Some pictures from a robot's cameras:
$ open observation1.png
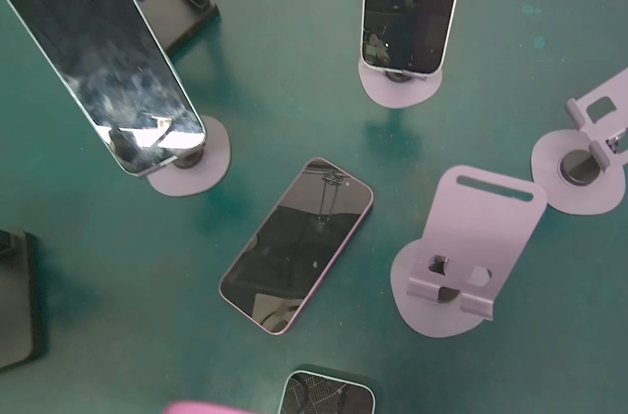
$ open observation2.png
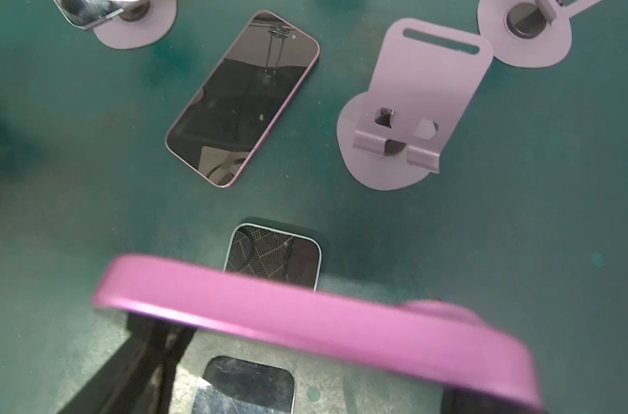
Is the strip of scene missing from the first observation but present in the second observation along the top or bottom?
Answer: bottom
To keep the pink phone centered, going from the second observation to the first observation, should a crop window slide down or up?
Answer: down
